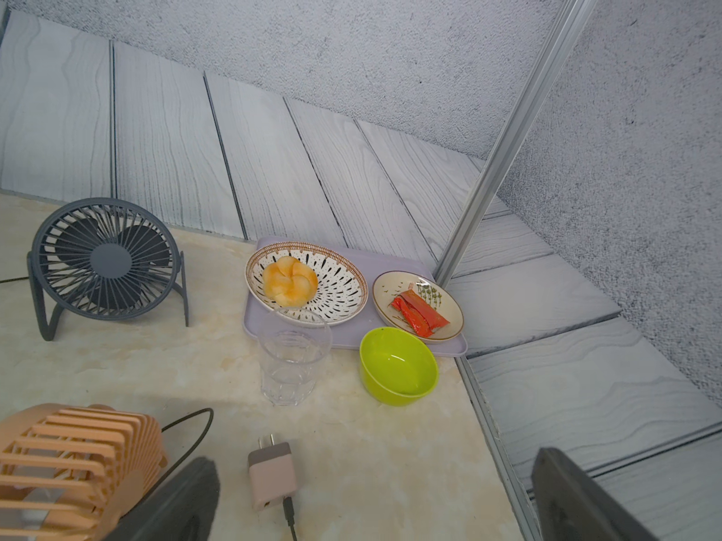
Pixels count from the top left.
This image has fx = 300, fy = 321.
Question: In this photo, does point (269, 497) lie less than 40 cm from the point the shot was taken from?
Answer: Yes.

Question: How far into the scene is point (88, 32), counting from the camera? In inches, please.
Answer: It's roughly 19.3 in from the lens.

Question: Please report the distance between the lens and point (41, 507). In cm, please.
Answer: 14.0 cm.

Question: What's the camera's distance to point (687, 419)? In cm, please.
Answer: Approximately 36.5 cm.

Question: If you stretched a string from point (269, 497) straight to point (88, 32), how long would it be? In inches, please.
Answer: That's roughly 26.5 in.

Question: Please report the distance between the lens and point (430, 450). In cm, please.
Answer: Its depth is about 36.4 cm.

